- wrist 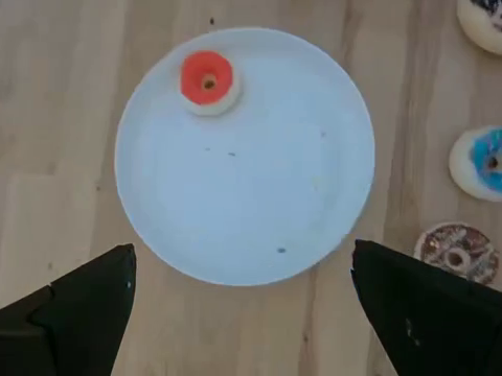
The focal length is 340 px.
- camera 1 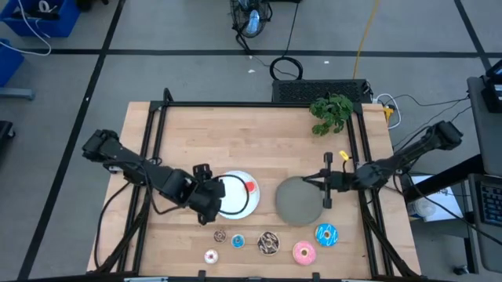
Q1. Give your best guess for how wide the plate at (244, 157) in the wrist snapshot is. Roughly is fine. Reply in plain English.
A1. Measured across, the plate at (244, 157) in the wrist snapshot comes to 212 mm.

